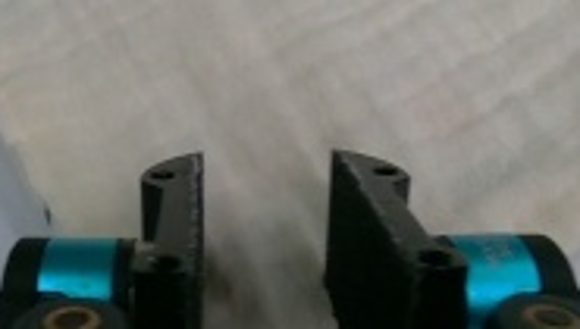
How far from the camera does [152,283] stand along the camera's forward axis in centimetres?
6.7

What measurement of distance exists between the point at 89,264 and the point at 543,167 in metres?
0.081

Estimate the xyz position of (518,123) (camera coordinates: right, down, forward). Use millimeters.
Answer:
(39, -7, 126)

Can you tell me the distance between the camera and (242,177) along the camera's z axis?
11.6cm

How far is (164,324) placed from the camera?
0.068m

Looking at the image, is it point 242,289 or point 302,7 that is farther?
point 302,7

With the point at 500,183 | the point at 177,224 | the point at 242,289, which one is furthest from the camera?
the point at 500,183

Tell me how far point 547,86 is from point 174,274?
0.291 feet

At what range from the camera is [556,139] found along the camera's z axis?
0.409 ft

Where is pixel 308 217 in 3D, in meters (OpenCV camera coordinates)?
(0.003, 0.009, 0.113)

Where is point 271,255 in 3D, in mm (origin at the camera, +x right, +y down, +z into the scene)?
(-3, 13, 101)

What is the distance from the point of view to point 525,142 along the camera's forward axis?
0.124 meters

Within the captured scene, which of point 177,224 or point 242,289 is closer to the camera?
point 177,224

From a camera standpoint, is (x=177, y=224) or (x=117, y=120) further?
(x=117, y=120)

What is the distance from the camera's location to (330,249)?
0.309 feet

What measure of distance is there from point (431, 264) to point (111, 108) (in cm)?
7.0

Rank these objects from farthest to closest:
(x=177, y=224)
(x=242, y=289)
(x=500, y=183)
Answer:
(x=500, y=183) > (x=242, y=289) > (x=177, y=224)

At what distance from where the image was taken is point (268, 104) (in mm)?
123

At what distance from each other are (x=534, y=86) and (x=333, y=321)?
5.9 cm

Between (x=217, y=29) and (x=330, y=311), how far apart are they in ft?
0.191

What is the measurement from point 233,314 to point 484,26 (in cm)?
7.4

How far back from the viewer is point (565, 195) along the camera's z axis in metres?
0.120

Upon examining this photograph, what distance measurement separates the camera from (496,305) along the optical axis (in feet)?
0.243
